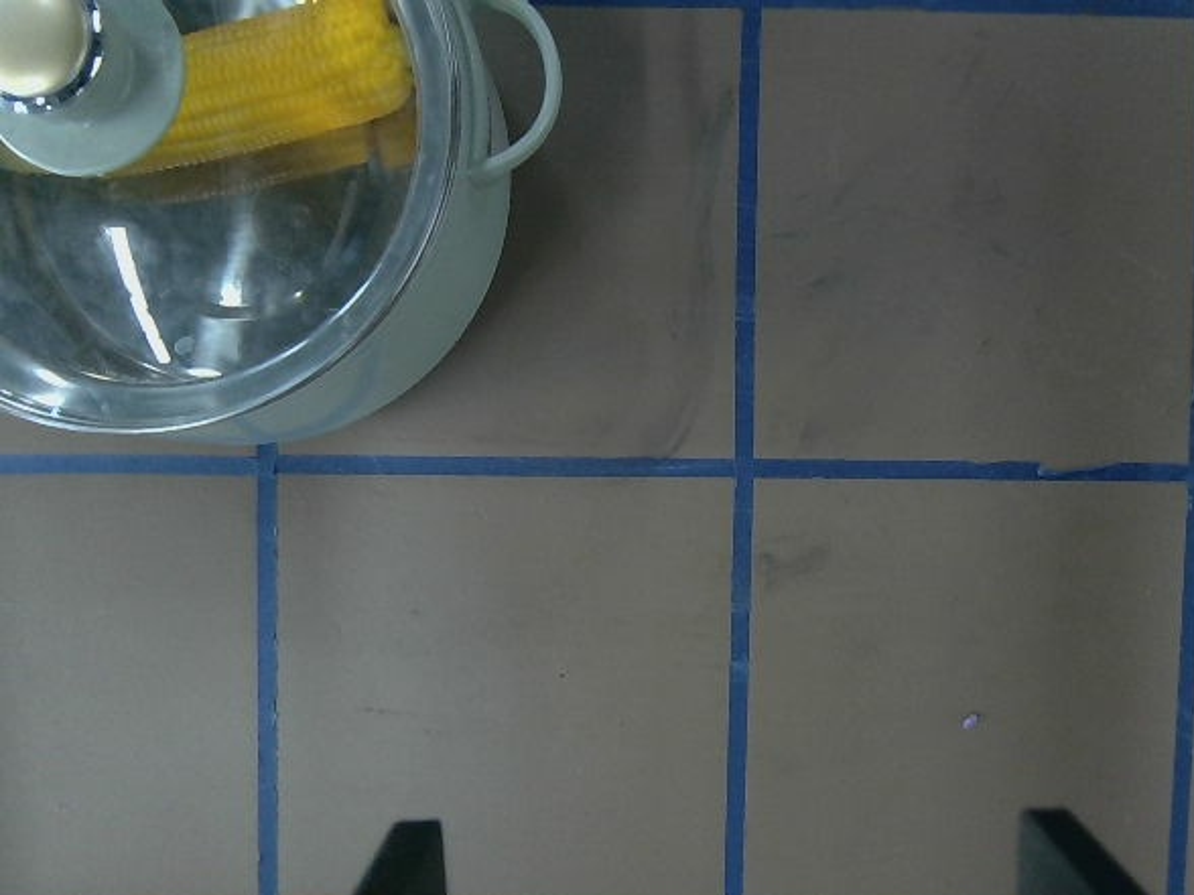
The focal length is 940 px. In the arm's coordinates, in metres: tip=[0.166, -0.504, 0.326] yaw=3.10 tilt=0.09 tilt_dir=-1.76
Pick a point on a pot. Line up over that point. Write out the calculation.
Pot: pixel (258, 295)
Going straight down, the gripper lands at: (672, 600)
Error right in the image ≈ -0.187 m
Error up in the image ≈ 0.149 m
Image right, in the arm's axes = (cos(yaw), sin(yaw)) = (cos(3.10), sin(3.10)) = (-0.999, 0.042)
Image up, in the arm's axes = (-sin(yaw), cos(yaw)) = (-0.042, -0.999)
Move = error right × image right + error up × image up = -0.187 × (-0.999, 0.042) + 0.149 × (-0.042, -0.999) = (0.181, -0.157) m
Goal = tip + move = (0.166, -0.504) + (0.181, -0.157) = (0.347, -0.661) m
Distance to move = √(0.181² + (-0.157)²) = 0.240 m
Lined up to begin with (within 0.02 m)? 0.240 ≥ 0.02, so no
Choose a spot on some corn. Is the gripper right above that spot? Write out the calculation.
Corn: pixel (313, 70)
Going straight down, the gripper lands at: (672, 600)
Error right in the image ≈ -0.143 m
Error up in the image ≈ 0.227 m
Image right, in the arm's axes = (cos(yaw), sin(yaw)) = (cos(3.10), sin(3.10)) = (-0.999, 0.042)
Image up, in the arm's axes = (-sin(yaw), cos(yaw)) = (-0.042, -0.999)
Move = error right × image right + error up × image up = -0.143 × (-0.999, 0.042) + 0.227 × (-0.042, -0.999) = (0.133, -0.233) m
Goal = tip + move = (0.166, -0.504) + (0.133, -0.233) = (0.299, -0.737) m
Distance to move = √(0.133² + (-0.233)²) = 0.268 m
Lined up (within 0.02 m)? 0.268 ≥ 0.02, so no
